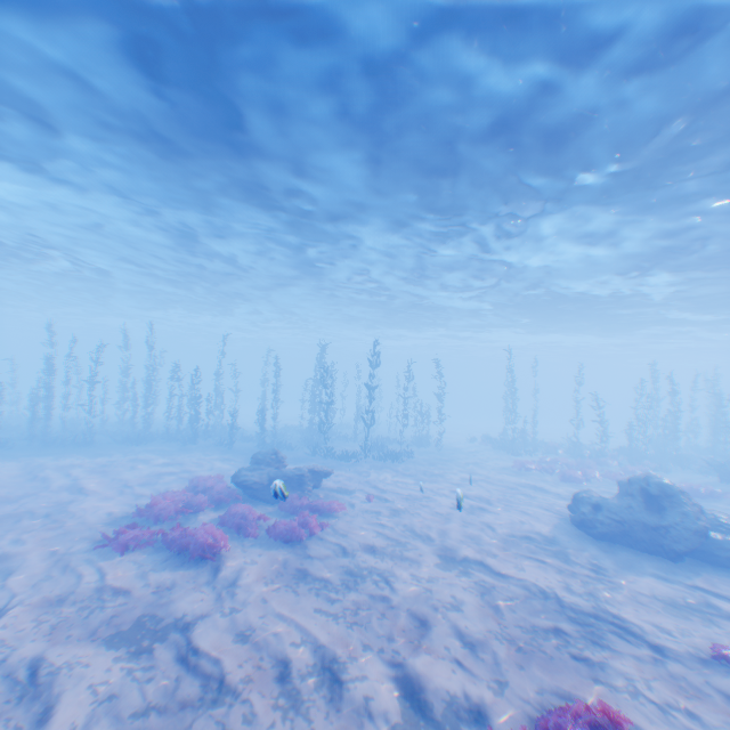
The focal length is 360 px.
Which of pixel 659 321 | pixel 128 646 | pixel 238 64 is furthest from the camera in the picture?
pixel 659 321

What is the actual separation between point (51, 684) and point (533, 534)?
12903 mm

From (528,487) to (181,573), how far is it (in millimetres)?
16611

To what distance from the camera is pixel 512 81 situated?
921 cm

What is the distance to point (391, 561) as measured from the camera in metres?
10.2

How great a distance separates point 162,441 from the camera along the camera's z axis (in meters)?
26.5

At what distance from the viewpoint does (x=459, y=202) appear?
15.3m

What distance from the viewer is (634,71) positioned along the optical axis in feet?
28.7

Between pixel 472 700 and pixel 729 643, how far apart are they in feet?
19.8

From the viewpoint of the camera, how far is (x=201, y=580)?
8.76 meters

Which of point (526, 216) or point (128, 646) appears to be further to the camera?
point (526, 216)

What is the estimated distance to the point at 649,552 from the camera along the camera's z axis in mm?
11633

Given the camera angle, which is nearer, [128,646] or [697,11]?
[128,646]

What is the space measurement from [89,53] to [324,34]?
19.6 ft

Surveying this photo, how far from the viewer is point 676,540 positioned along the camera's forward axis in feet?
36.5

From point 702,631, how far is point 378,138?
1508 centimetres

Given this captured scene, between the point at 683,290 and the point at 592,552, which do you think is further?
the point at 683,290

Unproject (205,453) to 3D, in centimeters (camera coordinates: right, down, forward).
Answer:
(-1017, 565, 2333)

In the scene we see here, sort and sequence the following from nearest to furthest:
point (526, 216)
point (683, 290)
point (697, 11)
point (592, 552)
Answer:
point (697, 11) → point (592, 552) → point (526, 216) → point (683, 290)

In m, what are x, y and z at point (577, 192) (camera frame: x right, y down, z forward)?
(8.17, -6.64, 14.02)

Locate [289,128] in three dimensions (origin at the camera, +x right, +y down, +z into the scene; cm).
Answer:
(-236, -736, 1135)

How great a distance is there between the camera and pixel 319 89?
9789 millimetres

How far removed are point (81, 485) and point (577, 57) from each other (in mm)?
22055
